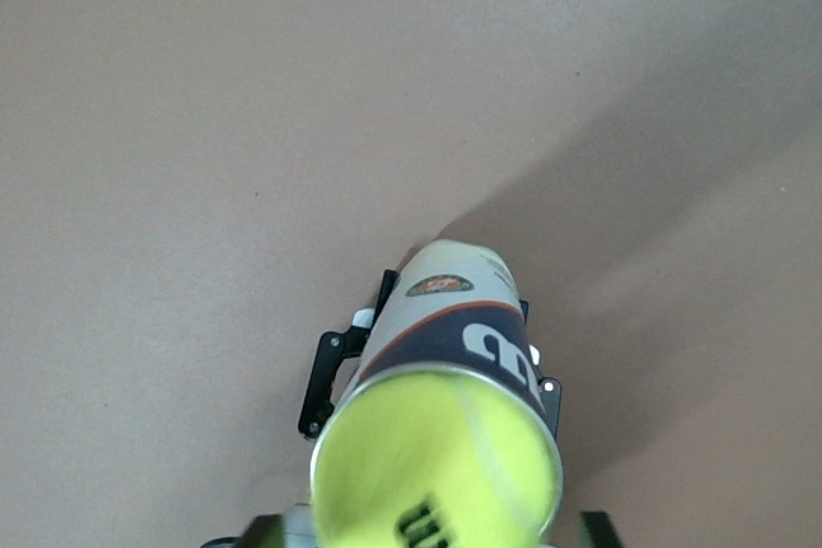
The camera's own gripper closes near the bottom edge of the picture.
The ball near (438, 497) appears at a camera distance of 13 cm.
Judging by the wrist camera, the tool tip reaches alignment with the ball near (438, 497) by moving up.
